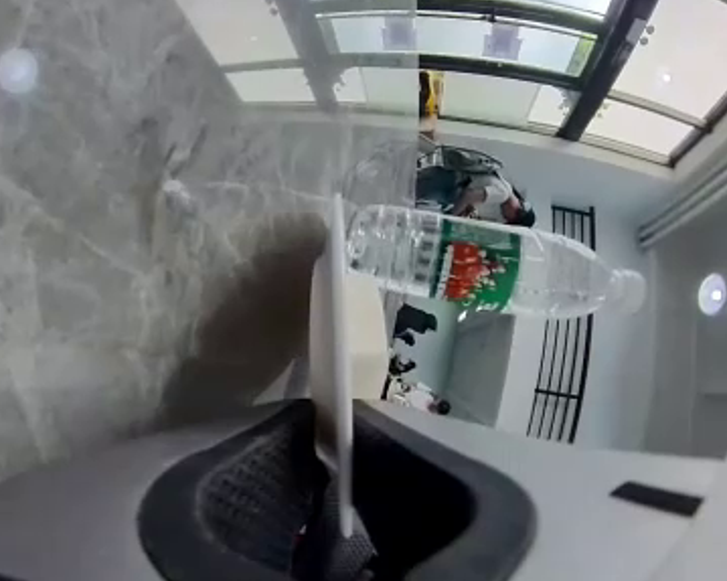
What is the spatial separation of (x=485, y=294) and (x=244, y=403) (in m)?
0.170

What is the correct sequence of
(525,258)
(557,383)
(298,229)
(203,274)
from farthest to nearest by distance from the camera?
(557,383), (525,258), (298,229), (203,274)

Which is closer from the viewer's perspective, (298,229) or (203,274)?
(203,274)

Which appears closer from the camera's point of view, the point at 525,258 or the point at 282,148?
the point at 282,148

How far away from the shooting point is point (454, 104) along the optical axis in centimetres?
370.9

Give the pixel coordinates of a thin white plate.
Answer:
[329,333]

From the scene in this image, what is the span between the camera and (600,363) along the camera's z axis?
4.250 meters

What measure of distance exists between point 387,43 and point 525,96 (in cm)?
430.0

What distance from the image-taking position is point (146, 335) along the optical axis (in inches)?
2.60

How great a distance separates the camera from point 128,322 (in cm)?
6.0

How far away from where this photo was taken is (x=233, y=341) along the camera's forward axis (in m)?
0.107

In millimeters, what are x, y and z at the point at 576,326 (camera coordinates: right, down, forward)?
(3341, 640, 4435)

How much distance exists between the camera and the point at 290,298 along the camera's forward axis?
0.484 ft

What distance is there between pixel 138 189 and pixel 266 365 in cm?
10.2

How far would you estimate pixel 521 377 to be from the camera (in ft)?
14.492

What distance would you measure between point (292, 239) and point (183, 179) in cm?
7.2

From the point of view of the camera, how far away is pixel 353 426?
0.321 ft

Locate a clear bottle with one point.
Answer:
(487, 266)

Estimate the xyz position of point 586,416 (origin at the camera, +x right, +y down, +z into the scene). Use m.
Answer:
(3.415, 1.985, 4.152)
